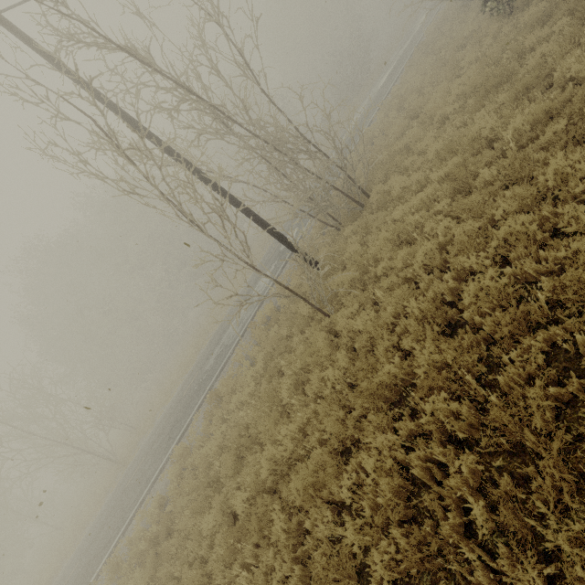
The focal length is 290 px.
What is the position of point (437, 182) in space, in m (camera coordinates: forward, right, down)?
(7.55, 3.74, -2.84)

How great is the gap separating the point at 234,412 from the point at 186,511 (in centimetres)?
288

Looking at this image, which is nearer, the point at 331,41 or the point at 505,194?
the point at 505,194

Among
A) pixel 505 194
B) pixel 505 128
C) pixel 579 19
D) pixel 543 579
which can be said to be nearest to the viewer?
pixel 543 579

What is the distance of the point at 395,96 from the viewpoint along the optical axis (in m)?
16.4

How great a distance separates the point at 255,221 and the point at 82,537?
72.6ft

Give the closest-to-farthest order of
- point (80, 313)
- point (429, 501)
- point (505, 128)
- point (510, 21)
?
point (429, 501) → point (505, 128) → point (510, 21) → point (80, 313)

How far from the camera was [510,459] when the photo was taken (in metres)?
3.29

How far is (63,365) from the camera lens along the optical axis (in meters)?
30.7

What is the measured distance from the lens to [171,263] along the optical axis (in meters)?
33.2

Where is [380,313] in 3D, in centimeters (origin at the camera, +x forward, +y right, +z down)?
(646, 195, 47)

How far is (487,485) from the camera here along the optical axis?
118 inches

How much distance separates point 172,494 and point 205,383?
5925mm

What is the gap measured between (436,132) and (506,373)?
28.2 feet

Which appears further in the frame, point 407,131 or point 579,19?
point 407,131

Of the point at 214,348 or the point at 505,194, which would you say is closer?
the point at 505,194

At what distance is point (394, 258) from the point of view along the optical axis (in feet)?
22.8

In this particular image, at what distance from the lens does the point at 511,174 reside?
17.8 feet

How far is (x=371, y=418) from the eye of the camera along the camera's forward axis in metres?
4.60

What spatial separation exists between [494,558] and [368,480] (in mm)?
1458

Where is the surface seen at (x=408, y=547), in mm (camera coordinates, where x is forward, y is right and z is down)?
(3080, 1218, 2690)

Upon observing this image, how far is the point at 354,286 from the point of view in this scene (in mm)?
8188
